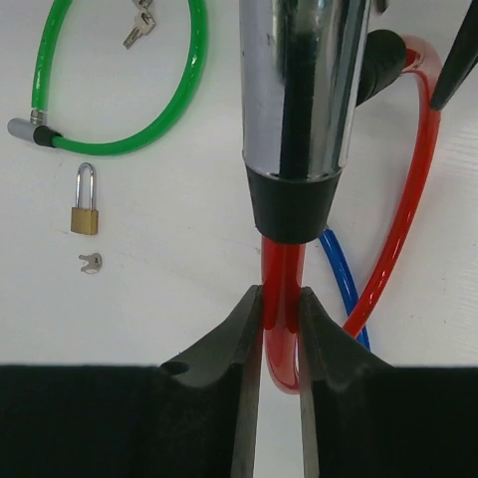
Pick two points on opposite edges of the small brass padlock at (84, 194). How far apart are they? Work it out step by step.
Actual span ≈ 7.3 cm
Edge pixels: (84, 163), (84, 234)
Apparent span = 234 - 163 = 71 px
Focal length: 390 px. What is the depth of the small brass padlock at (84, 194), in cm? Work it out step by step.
Distance = focal length · actual span / apparent span = 390 · 7.3 / 71 = 40.1 cm
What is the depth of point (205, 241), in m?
0.352
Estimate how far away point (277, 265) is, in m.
0.116
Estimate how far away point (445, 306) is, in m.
0.276
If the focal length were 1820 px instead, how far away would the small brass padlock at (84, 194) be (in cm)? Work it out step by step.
Distance = focal length · actual span / apparent span = 1820 · 7.3 / 71 = 187.1 cm
